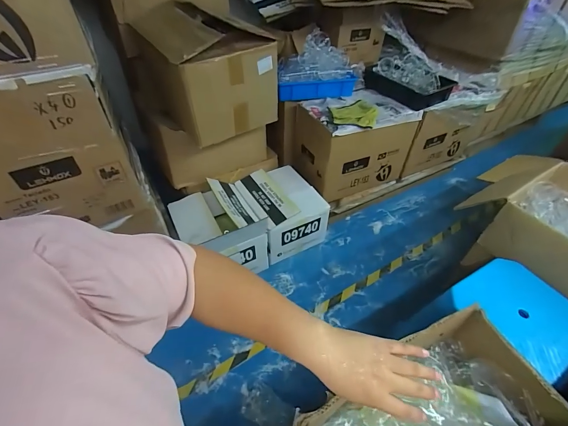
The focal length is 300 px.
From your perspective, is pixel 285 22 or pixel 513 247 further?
pixel 285 22

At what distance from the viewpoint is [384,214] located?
1728 millimetres

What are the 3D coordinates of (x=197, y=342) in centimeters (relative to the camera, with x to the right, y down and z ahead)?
(-34.3, 51.3, 117.7)

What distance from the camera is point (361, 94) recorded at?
160.0 centimetres

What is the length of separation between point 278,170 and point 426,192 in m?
0.98

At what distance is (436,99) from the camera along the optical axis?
1564 mm

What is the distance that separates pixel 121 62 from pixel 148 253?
4.516ft

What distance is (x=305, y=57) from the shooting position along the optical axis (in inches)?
56.91

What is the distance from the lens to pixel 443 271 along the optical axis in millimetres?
1422

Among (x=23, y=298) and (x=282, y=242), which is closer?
(x=23, y=298)

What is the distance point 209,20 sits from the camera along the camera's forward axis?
1.09 metres

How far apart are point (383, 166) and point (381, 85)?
1.406ft

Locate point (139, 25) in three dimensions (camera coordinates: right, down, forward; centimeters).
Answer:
(-55.1, -71.7, 113.3)

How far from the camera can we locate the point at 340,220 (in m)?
1.71

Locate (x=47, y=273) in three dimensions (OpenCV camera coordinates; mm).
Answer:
(-171, 44, 215)

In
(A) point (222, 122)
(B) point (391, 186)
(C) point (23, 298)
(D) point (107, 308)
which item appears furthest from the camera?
(B) point (391, 186)

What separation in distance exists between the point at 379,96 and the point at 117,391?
66.52 inches

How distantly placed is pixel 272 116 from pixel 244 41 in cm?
29.3

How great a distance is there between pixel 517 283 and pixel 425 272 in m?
0.61

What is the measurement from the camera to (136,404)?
0.24 meters

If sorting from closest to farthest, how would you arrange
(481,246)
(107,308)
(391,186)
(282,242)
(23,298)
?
(23,298) → (107,308) → (481,246) → (282,242) → (391,186)

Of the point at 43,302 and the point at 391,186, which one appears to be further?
the point at 391,186

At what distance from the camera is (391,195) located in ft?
6.05
